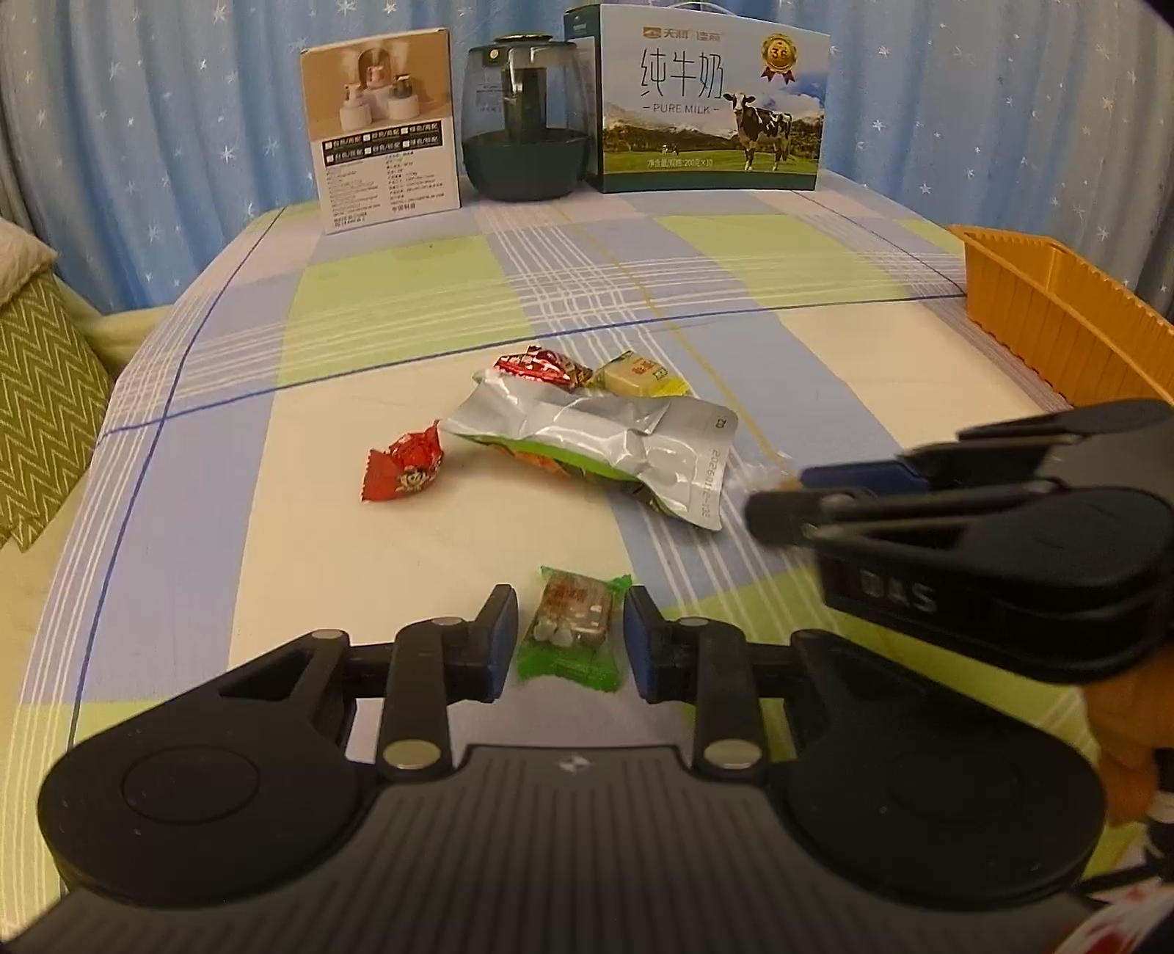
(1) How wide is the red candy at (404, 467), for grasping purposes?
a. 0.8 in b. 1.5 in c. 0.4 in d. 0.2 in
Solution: a
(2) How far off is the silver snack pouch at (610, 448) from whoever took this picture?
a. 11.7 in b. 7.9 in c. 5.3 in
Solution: b
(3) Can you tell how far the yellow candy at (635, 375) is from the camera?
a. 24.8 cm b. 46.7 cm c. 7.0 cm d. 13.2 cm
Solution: a
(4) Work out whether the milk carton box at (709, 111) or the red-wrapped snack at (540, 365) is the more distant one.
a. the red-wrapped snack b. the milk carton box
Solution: b
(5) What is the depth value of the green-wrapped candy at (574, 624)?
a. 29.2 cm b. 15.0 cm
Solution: b
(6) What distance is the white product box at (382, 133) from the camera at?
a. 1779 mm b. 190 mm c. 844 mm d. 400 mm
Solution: d
